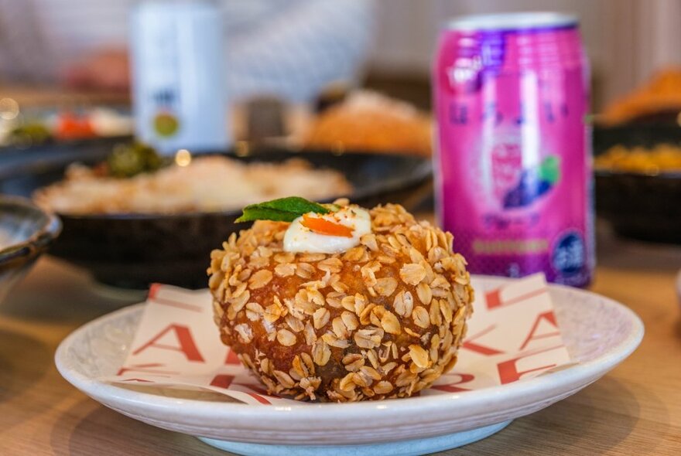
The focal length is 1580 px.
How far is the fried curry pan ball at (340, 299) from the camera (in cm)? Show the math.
Endpoints: (209, 291), (474, 291)
Actual size ≈ 8.7 cm
Apparent size = 474 - 209 = 265 px
Distance = focal length · actual size / apparent size = 1580 · 8.7 / 265 = 51.9 cm
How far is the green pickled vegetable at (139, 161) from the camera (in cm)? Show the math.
Endpoints: (108, 172), (166, 159)
Actual size ≈ 2.9 cm
Apparent size = √((166 - 108)² + (172 - 159)²) = 59 px
Distance = focal length · actual size / apparent size = 1580 · 2.9 / 59 = 77.7 cm
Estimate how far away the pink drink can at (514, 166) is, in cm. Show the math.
Endpoints: (507, 13), (517, 277)
Actual size ≈ 10.5 cm
Apparent size = √((517 - 507)² + (277 - 13)²) = 264 px
Distance = focal length · actual size / apparent size = 1580 · 10.5 / 264 = 62.8 cm
